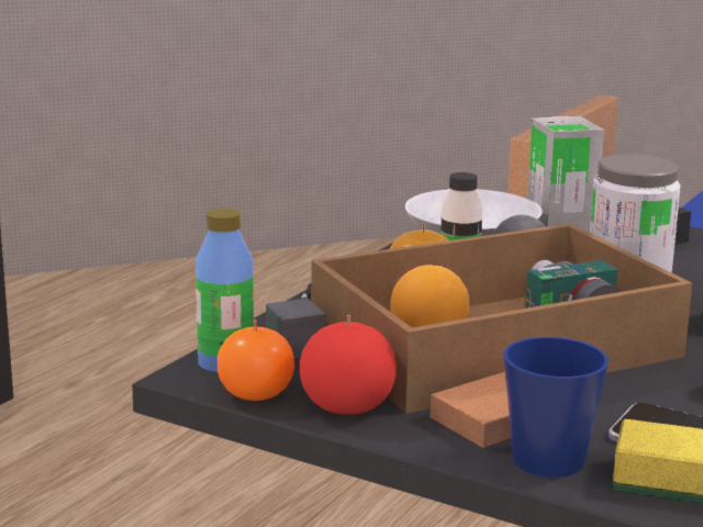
Now find how far the bottle at pixel (222, 286) is from the sponge at pixel (676, 462).
a: 0.81 m b: 0.43 m
Answer: b
For this image, is the jar at pixel (637, 205) less than 0.6 m away from the camera?
a: No b: Yes
Answer: a
If you measured straight from pixel (634, 279) to the jar at pixel (637, 205) with a ruler, what would you get?
a: 0.04 m b: 0.09 m
Answer: b
Of the bottle at pixel (222, 286) and the sponge at pixel (676, 462), which is a longer way from the camera?
a: the bottle b: the sponge
Answer: a
Please give distance of the cube at pixel (294, 322) from pixel (581, 388).
a: 0.67 m b: 0.32 m c: 0.16 m d: 0.08 m
Answer: b
please estimate depth for pixel (581, 388)
a: 0.99 m b: 0.44 m c: 0.66 m
Answer: a
distance camera the cube at pixel (294, 322)
a: 1.22 m b: 0.22 m c: 0.38 m d: 0.69 m
Answer: a
How distant is pixel (322, 300) from pixel (606, 247)?
a: 0.07 m b: 0.14 m c: 0.03 m d: 0.30 m
Answer: d
